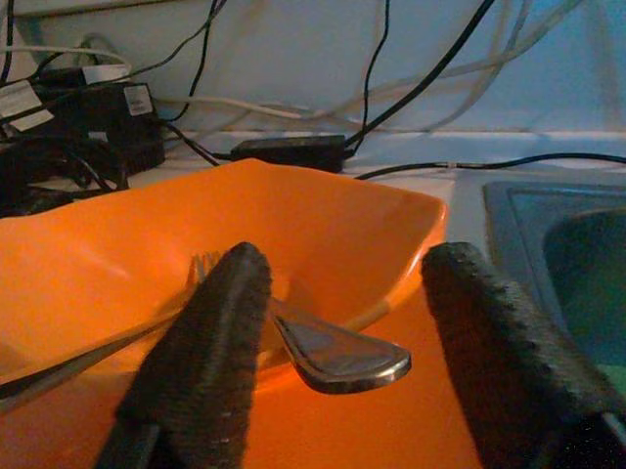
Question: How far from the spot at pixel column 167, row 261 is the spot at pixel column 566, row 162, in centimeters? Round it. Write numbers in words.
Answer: forty centimetres

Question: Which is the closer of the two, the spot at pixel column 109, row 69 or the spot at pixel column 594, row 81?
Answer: the spot at pixel column 594, row 81

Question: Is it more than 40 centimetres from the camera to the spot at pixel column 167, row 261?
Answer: nope

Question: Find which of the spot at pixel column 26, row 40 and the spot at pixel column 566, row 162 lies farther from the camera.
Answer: the spot at pixel column 26, row 40

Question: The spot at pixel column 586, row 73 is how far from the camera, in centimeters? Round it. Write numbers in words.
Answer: thirty-seven centimetres

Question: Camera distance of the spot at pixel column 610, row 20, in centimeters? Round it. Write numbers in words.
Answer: thirty-five centimetres

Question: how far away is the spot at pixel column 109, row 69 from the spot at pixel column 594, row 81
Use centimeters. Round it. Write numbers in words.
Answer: fifty-three centimetres

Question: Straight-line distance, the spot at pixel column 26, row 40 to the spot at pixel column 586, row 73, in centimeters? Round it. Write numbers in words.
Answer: seventy-two centimetres

